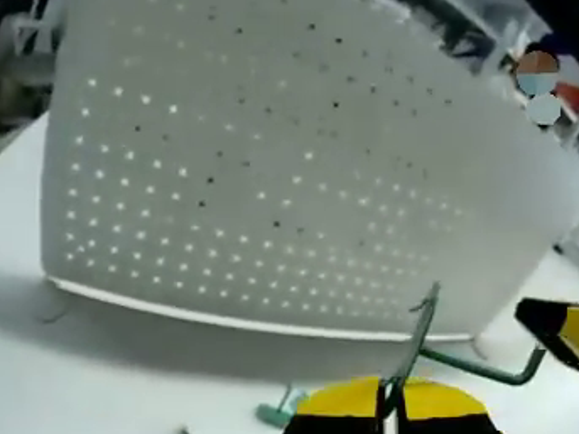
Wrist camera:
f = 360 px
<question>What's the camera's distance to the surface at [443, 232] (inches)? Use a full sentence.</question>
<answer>From the viewpoint of this photo, the surface at [443, 232] is 16.3 in away.</answer>
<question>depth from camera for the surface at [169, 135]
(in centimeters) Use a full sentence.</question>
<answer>The distance from the camera to the surface at [169, 135] is 28.9 cm.</answer>
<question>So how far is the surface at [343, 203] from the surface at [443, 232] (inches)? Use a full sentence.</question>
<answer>The Euclidean distance from the surface at [343, 203] to the surface at [443, 232] measures 5.8 in.</answer>
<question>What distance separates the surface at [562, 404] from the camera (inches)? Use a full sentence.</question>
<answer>The camera is separated from the surface at [562, 404] by 18.5 in.</answer>
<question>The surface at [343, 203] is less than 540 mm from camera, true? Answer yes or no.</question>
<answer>Yes.</answer>
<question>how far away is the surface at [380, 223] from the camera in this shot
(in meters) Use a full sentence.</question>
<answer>Seen from the camera, the surface at [380, 223] lies at a depth of 0.384 m.</answer>
